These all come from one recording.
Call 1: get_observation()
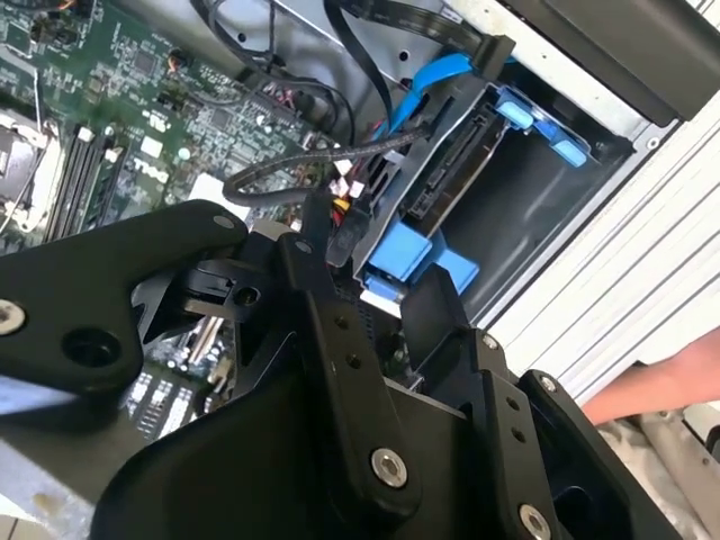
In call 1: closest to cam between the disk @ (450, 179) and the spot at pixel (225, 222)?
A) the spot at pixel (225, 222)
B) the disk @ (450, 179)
A) the spot at pixel (225, 222)
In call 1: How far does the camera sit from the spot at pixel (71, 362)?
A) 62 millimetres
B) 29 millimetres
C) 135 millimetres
A) 62 millimetres
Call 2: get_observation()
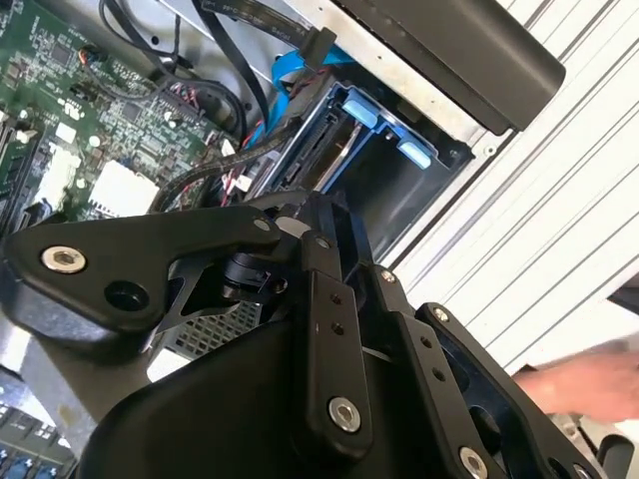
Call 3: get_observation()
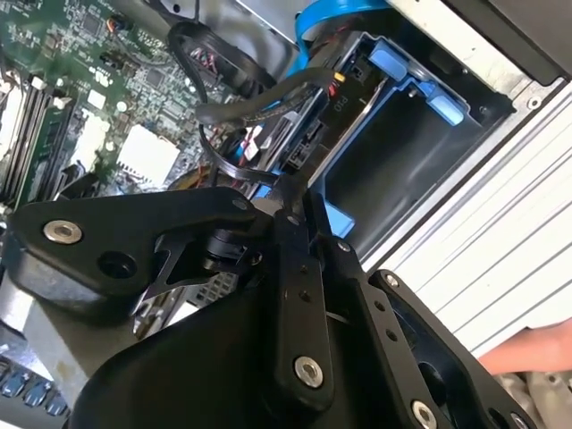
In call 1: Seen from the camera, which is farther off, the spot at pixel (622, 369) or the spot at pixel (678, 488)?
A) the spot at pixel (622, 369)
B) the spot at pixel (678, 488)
B) the spot at pixel (678, 488)
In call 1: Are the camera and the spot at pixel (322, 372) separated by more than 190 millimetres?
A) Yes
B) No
B) No
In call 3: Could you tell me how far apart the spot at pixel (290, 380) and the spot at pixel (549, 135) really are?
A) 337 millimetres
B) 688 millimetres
A) 337 millimetres
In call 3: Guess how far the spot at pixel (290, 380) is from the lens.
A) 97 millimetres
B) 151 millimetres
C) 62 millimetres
C) 62 millimetres
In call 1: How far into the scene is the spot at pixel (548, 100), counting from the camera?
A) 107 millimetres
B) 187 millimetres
B) 187 millimetres
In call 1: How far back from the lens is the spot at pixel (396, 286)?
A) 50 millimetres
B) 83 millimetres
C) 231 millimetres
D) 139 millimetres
C) 231 millimetres
